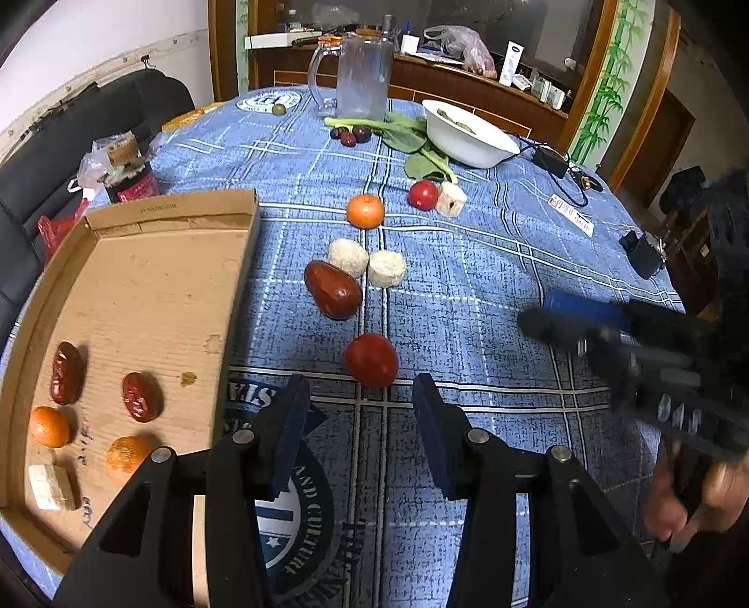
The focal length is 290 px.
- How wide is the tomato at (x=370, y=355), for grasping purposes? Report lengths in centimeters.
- 2.9 centimeters or so.
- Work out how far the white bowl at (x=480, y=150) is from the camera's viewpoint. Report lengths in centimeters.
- Depth: 30.3 centimeters.
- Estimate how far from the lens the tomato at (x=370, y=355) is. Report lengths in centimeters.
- Roughly 15.3 centimeters.
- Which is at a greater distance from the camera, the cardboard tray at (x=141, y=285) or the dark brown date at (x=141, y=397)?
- That would be the cardboard tray.
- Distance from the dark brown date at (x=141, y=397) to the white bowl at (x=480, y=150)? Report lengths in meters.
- approx 0.410 meters
